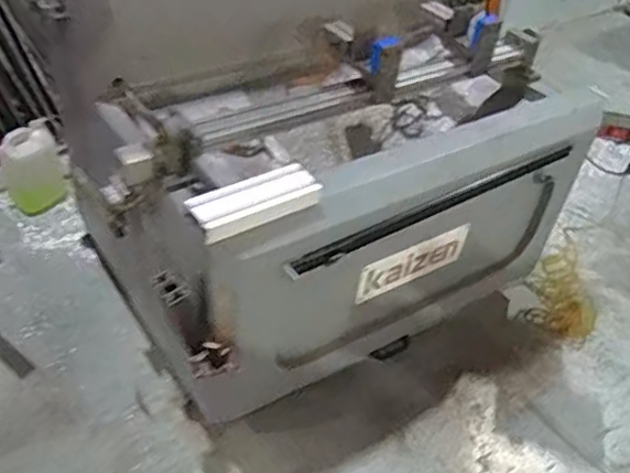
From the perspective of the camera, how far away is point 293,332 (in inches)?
62.43

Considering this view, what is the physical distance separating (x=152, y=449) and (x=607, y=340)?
1447mm

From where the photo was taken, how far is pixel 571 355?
2106 mm

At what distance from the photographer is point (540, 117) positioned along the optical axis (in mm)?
1727

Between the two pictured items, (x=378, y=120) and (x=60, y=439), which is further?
(x=378, y=120)

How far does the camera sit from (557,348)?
2120 mm

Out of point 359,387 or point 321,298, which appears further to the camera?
point 359,387

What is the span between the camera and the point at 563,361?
6.842ft

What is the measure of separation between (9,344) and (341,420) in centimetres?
101.5

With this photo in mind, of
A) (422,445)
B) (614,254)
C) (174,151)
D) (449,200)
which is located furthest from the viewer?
(614,254)

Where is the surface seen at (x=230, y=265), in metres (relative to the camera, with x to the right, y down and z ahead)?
(-0.173, 0.059, 1.347)

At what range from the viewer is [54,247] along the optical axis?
7.491 ft

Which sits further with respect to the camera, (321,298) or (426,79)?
(426,79)

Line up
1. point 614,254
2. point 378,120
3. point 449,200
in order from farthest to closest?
point 614,254 → point 378,120 → point 449,200

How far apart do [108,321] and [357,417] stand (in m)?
0.818

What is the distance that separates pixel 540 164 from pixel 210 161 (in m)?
0.859

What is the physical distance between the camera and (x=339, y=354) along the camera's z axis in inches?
71.00

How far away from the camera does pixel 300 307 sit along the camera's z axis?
1.519 m

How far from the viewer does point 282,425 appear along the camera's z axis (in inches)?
71.30

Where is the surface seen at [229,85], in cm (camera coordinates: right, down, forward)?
(-23.9, -41.9, 185.0)

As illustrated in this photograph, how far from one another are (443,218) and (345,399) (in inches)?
23.28

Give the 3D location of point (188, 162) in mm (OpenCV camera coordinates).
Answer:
(-274, -159, 1430)

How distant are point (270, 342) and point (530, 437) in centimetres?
83.0
